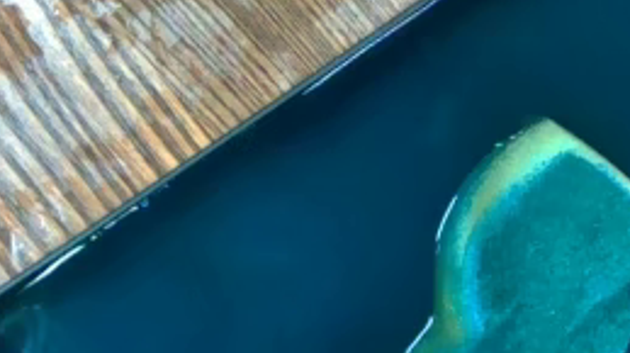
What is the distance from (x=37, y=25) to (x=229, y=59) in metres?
0.048

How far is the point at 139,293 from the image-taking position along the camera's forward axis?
226 mm

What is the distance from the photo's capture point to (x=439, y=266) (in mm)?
220

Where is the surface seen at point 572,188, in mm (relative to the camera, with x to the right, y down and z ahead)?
(64, 3, 189)

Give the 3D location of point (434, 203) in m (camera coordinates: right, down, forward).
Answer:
(0.034, 0.007, 0.219)

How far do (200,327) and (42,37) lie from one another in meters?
0.088

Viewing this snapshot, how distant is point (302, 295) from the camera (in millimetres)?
226

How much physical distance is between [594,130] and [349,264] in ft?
0.257

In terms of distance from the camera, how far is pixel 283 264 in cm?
22.4

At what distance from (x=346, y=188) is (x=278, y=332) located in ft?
0.152

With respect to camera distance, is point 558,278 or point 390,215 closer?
point 558,278

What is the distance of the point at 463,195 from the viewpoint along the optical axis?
0.708 feet

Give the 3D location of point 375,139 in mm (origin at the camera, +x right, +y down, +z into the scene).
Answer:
(17, -10, 214)

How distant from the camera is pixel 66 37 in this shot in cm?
20.8

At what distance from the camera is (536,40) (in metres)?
0.206

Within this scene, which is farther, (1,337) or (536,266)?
(1,337)

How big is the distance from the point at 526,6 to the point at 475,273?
7.2cm

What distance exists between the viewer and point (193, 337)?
0.230 metres

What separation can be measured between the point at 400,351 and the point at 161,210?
7.8 cm

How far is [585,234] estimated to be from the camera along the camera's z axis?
0.193 metres
